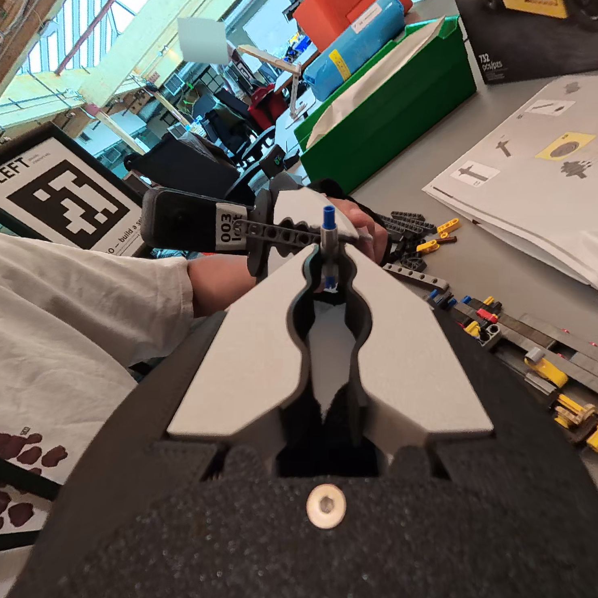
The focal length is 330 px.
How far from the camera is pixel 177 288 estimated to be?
453mm

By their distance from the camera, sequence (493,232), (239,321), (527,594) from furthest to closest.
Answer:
(493,232) > (239,321) > (527,594)

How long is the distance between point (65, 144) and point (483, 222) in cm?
85.6

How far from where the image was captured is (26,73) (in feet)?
17.00

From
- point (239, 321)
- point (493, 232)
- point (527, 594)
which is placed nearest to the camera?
point (527, 594)

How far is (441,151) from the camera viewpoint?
0.41 meters

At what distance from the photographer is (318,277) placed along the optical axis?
129 millimetres

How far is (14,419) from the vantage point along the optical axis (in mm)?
286

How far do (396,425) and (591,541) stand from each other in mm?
33

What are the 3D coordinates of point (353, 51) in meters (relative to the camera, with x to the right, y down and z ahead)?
(0.189, -0.829, 1.016)

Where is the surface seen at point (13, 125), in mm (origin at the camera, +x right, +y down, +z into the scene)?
(-4099, -2591, 5103)

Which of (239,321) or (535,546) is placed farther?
(239,321)

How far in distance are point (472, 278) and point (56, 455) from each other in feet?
1.21

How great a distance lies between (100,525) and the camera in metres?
0.06

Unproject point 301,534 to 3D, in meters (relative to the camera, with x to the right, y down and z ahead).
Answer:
(0.001, 0.033, 0.049)

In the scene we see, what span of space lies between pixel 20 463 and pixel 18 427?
0.03m

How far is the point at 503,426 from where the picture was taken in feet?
0.20

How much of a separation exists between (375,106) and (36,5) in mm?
5572

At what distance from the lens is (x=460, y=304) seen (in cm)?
24.7

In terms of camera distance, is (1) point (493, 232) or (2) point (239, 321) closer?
(2) point (239, 321)

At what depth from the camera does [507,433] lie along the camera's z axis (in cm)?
6.1

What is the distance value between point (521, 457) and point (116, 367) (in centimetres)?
40.1
